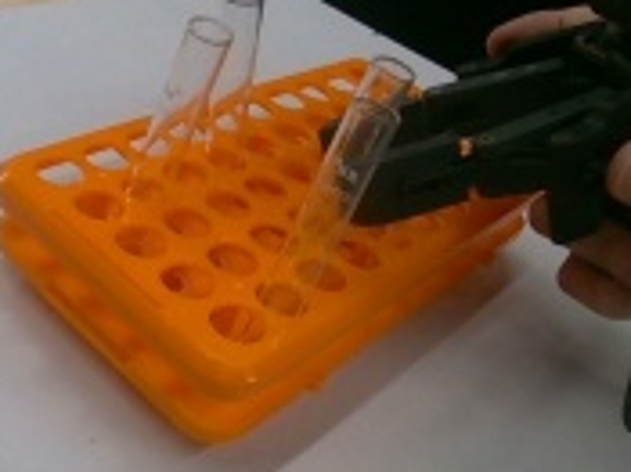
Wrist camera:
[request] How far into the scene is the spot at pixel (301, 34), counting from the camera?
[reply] approx. 57.7 centimeters
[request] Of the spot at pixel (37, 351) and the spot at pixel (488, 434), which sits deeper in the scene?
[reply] the spot at pixel (488, 434)
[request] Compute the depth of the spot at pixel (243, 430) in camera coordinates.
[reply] approx. 24.7 centimeters
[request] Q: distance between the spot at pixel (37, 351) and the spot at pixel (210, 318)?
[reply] approx. 7.0 centimeters
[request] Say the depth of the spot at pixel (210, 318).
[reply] approx. 24.2 centimeters
